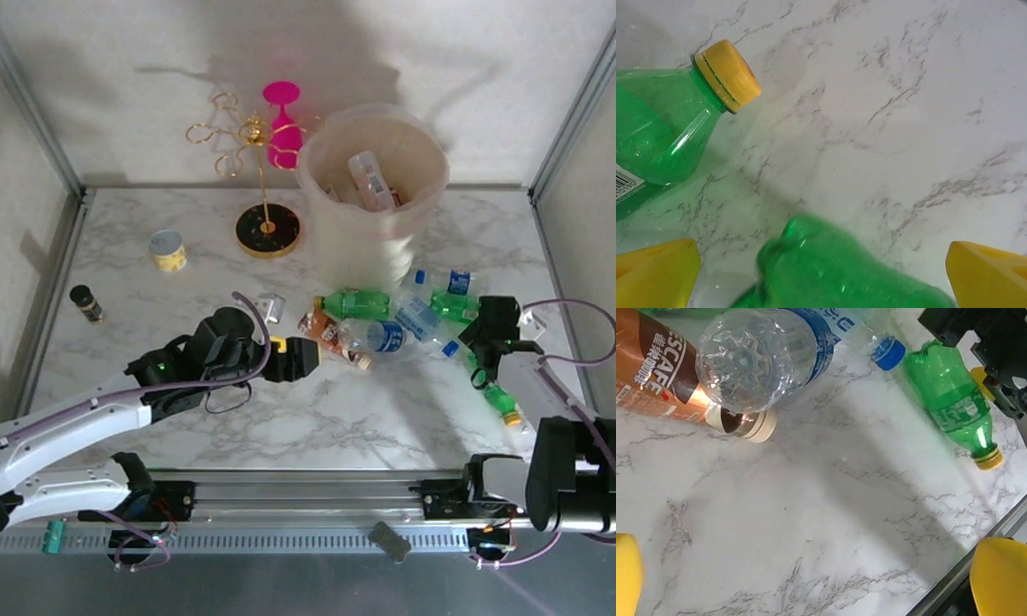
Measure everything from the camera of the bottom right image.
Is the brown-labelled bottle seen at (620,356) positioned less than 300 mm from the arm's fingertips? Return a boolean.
True
